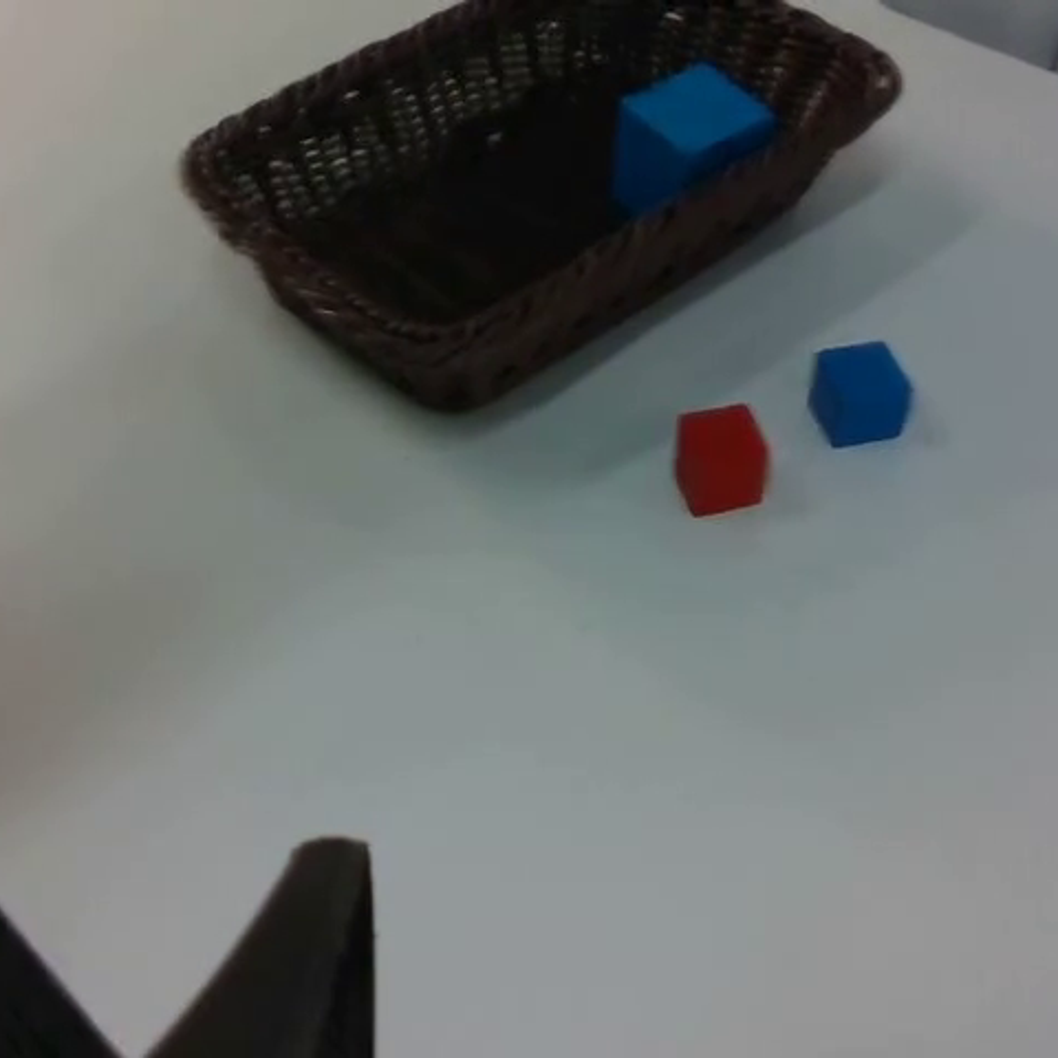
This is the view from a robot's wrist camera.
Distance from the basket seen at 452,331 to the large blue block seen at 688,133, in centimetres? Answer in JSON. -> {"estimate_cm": 16.3}
